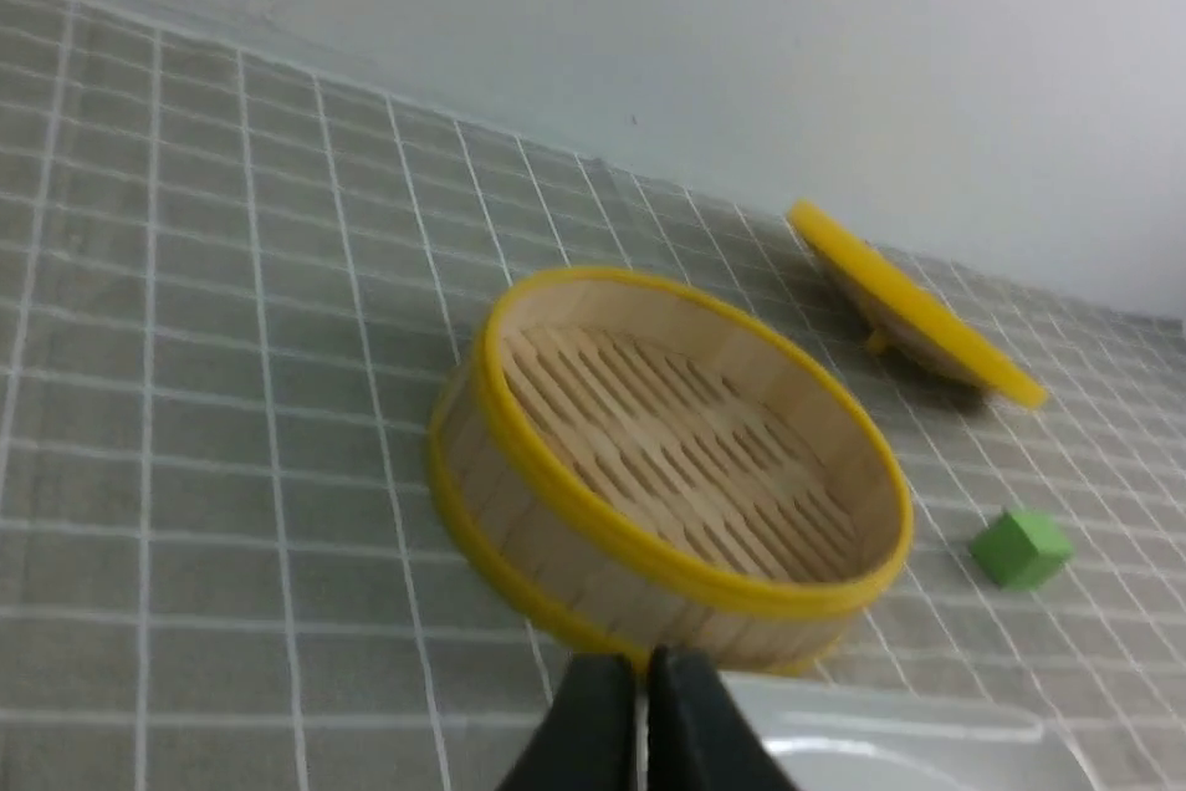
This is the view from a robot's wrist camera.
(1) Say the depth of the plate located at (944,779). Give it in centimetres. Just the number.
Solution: 45.9
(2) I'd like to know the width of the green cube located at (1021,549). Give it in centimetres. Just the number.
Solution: 4.6
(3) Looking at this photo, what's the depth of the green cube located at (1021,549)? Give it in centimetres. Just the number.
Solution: 57.6
